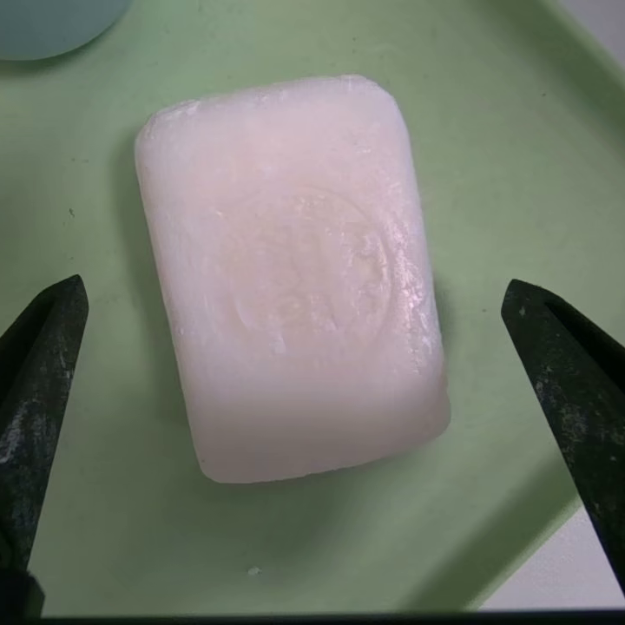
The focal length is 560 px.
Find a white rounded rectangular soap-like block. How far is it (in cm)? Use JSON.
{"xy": [295, 273], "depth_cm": 12.0}
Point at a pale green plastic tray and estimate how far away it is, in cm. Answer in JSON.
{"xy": [612, 164], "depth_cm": 14.5}
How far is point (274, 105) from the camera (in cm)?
11.7
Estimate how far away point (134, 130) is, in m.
0.144
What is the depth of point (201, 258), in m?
0.120
